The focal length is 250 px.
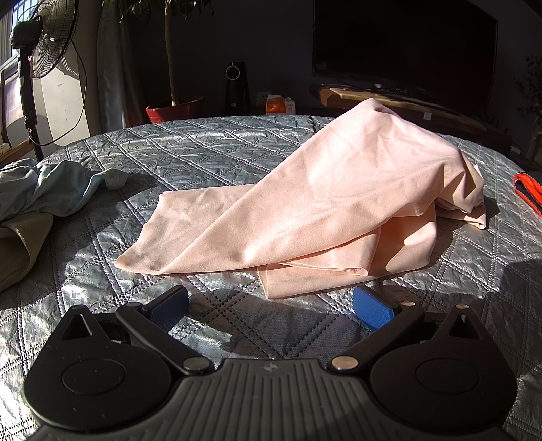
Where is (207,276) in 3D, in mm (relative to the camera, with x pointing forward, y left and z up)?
(165, 42, -30)

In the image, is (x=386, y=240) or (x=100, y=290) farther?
(x=386, y=240)

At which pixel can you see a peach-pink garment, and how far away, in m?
(305, 207), 0.176 m

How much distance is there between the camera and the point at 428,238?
17.1 cm

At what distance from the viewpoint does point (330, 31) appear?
2.520 feet

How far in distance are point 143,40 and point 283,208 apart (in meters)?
1.232

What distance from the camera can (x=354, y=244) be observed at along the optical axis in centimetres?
16.0

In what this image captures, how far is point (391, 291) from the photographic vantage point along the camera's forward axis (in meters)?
0.154

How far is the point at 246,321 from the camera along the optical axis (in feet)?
0.458

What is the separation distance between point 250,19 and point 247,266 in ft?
3.964

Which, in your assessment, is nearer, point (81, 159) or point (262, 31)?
point (81, 159)

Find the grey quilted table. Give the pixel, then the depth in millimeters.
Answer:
[203,146], 362 millimeters

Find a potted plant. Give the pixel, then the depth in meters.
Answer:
(176, 109), 0.841 meters

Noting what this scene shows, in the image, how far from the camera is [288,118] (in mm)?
450

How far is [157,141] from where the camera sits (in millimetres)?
386

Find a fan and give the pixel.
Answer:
(44, 44)

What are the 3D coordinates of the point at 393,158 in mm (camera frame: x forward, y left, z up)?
(170, -93, 55)

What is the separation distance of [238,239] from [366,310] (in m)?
0.095

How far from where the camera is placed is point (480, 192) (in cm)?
17.3

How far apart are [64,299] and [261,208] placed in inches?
6.66
